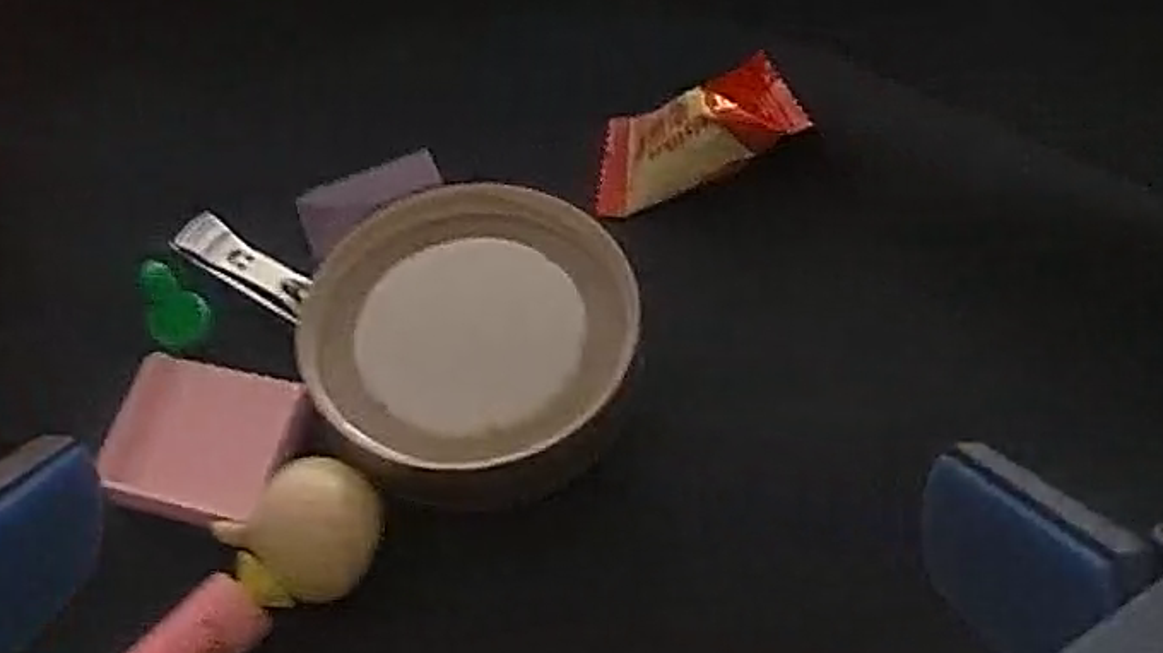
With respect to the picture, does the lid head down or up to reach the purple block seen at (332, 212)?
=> up
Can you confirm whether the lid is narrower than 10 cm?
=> yes
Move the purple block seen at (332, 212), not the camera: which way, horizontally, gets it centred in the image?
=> right
